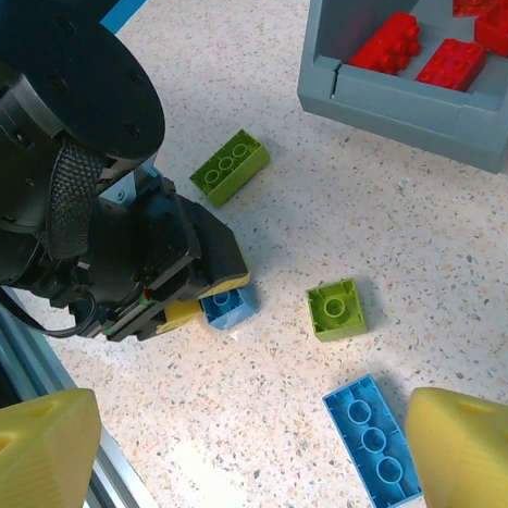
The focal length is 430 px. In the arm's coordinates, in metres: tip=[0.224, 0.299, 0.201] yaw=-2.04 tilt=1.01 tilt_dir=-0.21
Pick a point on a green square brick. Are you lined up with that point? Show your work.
Green square brick: pixel (336, 310)
Where the gripper would land if lowered straight down: (367, 452)
Gap right in the picture ~ -0.009 m
Gap up in the picture ~ 0.085 m
Picture right, in the arm's axes = (cos(yaw), sin(yaw)) = (cos(-2.04), sin(-2.04)) = (-0.452, -0.892)
Picture up, in the arm's axes = (-sin(yaw), cos(yaw)) = (0.892, -0.452)
Move = gap right * picture right + gap up * picture up = -0.009 * (-0.452, -0.892) + 0.085 * (0.892, -0.452) = (0.080, -0.030) m
Goal = tip + move = (0.224, 0.299) + (0.080, -0.030) = (0.304, 0.269) m
Length of the move = sqrt(0.080**2 + (-0.030)**2) = 0.085 m
Lined up (within 0.02 m)? 0.085 >= 0.02, so no
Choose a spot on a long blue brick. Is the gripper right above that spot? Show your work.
Long blue brick: pixel (372, 441)
Where the gripper would land if lowered straight down: (367, 452)
Gap right in the picture ~ 0.004 m
Gap up in the picture ~ 0.005 m
Picture right, in the arm's axes = (cos(yaw), sin(yaw)) = (cos(-2.04), sin(-2.04)) = (-0.452, -0.892)
Picture up, in the arm's axes = (-sin(yaw), cos(yaw)) = (0.892, -0.452)
Move = gap right * picture right + gap up * picture up = 0.004 * (-0.452, -0.892) + 0.005 * (0.892, -0.452) = (0.003, -0.006) m
Goal = tip + move = (0.224, 0.299) + (0.003, -0.006) = (0.227, 0.293) m
Length of the move = sqrt(0.003**2 + (-0.006)**2) = 0.007 m
Lined up (within 0.02 m)? 0.007 < 0.02, so yes
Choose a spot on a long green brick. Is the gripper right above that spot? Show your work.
Long green brick: pixel (230, 166)
Where the gripper would land if lowered straight down: (367, 452)
Gap right in the picture ~ -0.081 m
Gap up in the picture ~ 0.217 m
Picture right, in the arm's axes = (cos(yaw), sin(yaw)) = (cos(-2.04), sin(-2.04)) = (-0.452, -0.892)
Picture up, in the arm's axes = (-sin(yaw), cos(yaw)) = (0.892, -0.452)
Move = gap right * picture right + gap up * picture up = -0.081 * (-0.452, -0.892) + 0.217 * (0.892, -0.452) = (0.230, -0.026) m
Goal = tip + move = (0.224, 0.299) + (0.230, -0.026) = (0.454, 0.273) m
Length of the move = sqrt(0.230**2 + (-0.026)**2) = 0.231 m
Lined up (within 0.02 m)? 0.231 >= 0.02, so no
